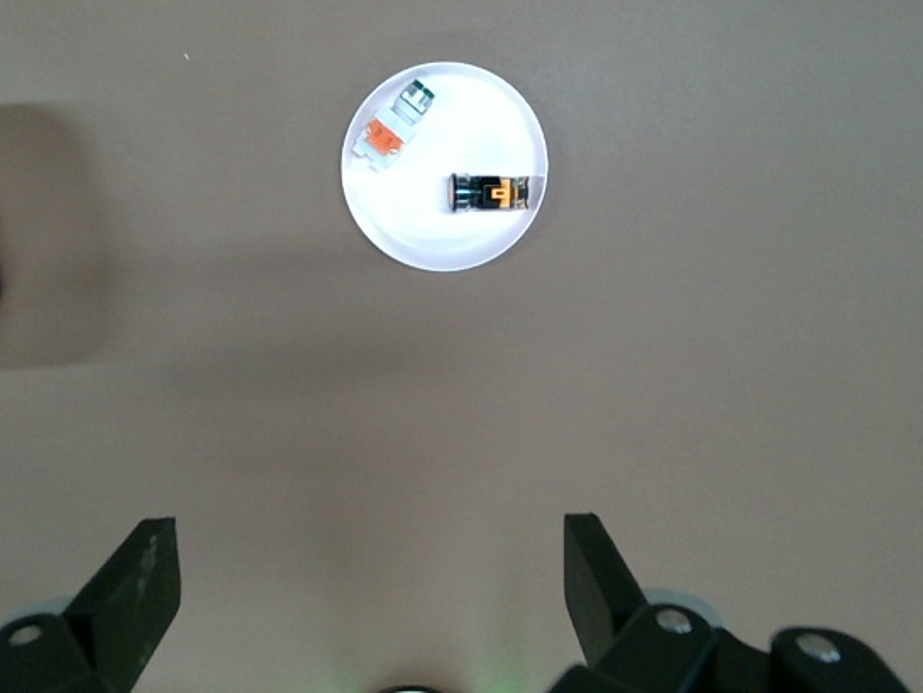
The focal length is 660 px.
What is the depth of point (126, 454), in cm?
68.0
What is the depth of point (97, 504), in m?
0.693
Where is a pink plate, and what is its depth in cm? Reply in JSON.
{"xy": [444, 244], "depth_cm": 61.5}
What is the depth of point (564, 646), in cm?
69.2
